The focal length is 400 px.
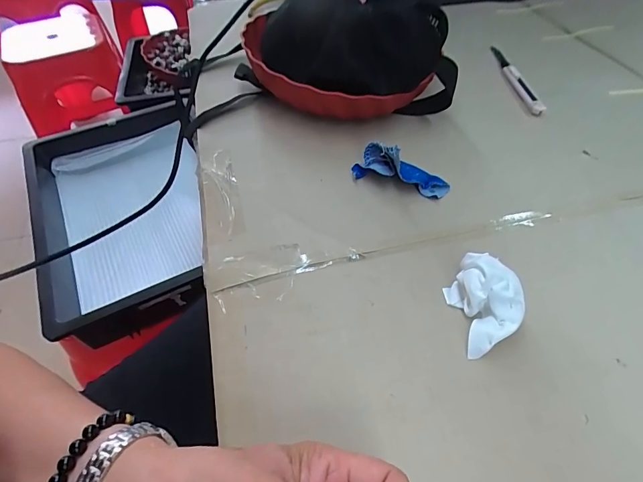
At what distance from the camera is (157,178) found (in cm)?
73.5

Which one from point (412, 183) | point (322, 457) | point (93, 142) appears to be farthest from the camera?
point (93, 142)

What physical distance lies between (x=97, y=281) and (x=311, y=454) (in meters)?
0.56

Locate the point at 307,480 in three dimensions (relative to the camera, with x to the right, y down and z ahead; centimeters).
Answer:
(-0.7, 11.2, 18.6)

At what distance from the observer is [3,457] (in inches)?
8.78

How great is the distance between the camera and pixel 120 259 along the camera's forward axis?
2.129 feet

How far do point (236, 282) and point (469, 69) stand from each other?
35.8 cm

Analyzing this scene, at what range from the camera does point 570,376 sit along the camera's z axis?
26.8 centimetres

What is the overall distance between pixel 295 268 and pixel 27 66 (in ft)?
4.51

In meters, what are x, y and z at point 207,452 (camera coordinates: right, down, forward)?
(-0.053, 0.099, 0.187)

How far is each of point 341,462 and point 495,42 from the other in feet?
2.06

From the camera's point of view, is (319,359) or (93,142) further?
(93,142)

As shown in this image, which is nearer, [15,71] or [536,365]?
[536,365]

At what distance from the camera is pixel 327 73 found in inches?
16.11

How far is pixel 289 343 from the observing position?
29.1 cm

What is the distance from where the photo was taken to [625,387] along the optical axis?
10.30 inches

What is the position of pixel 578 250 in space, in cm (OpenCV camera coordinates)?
(21.8, 0.8, 33.9)

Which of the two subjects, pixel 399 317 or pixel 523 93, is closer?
pixel 399 317

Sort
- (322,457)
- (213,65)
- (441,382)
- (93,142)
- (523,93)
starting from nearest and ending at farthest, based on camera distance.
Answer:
(322,457) < (441,382) < (523,93) < (213,65) < (93,142)

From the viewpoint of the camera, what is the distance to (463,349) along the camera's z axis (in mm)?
277

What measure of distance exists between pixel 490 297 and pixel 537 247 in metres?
0.10

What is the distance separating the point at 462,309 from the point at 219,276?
0.19 metres

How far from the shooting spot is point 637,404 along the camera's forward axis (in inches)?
10.04
